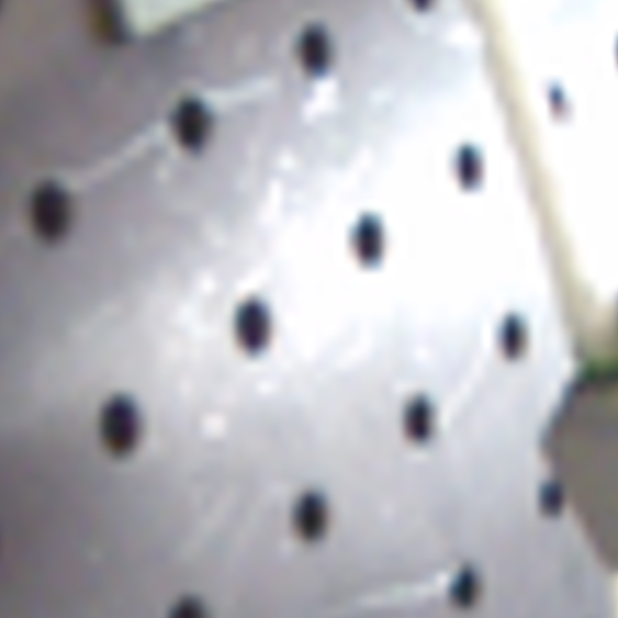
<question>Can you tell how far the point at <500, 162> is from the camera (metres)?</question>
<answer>0.207 m</answer>
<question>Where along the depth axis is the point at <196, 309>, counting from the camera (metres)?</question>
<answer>0.171 m</answer>
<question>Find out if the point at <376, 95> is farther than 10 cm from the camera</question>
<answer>Yes</answer>
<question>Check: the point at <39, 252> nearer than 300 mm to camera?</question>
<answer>Yes</answer>
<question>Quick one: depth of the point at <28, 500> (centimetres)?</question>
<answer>15.6 cm</answer>
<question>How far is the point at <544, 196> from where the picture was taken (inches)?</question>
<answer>5.7 in</answer>
